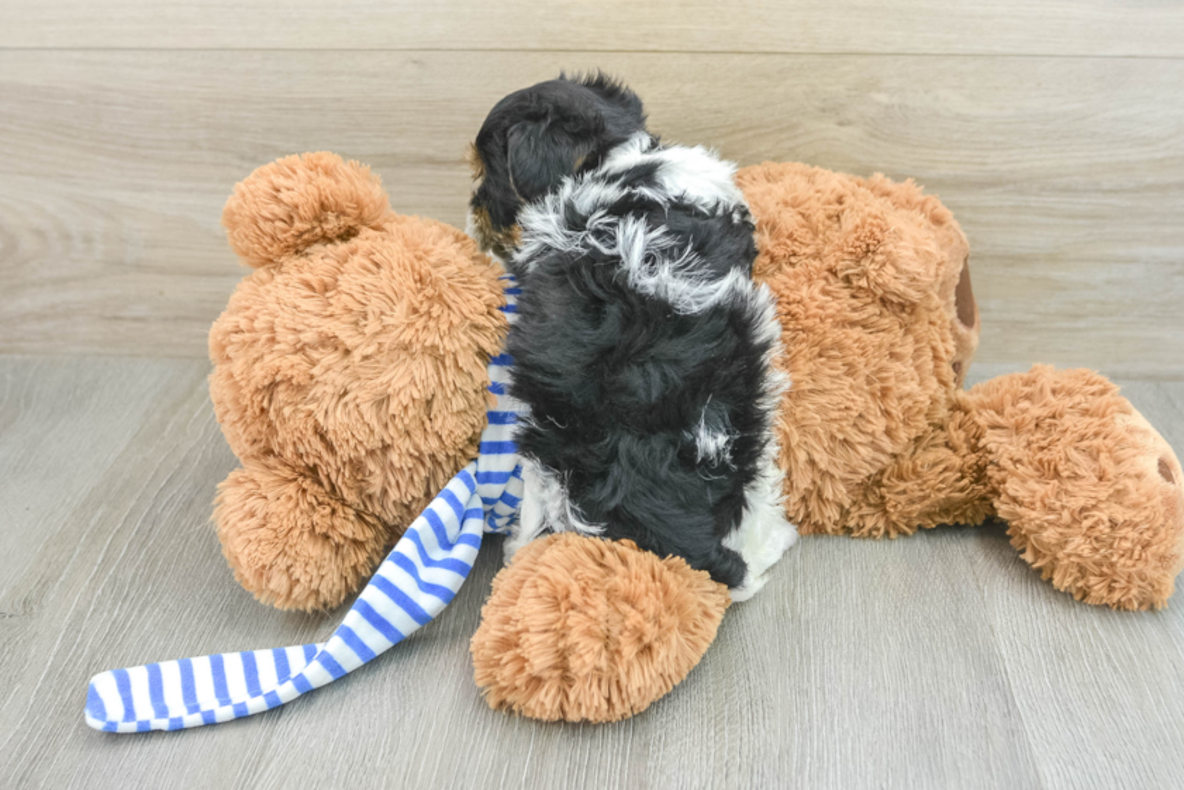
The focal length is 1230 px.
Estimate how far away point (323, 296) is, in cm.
59.2
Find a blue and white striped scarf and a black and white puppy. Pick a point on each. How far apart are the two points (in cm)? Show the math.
Blue and white striped scarf: at (365, 620), depth ≈ 57.7 cm
Black and white puppy: at (635, 333), depth ≈ 55.9 cm
Difference across the image ≈ 18.5 cm
Depth difference = 57.7 - 55.9 = 1.8 cm
Distance = √(difference across the image² + depth difference²) = √(18.5² + 1.8²) = 18.6 cm
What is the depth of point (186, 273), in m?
0.83
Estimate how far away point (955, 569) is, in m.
0.65
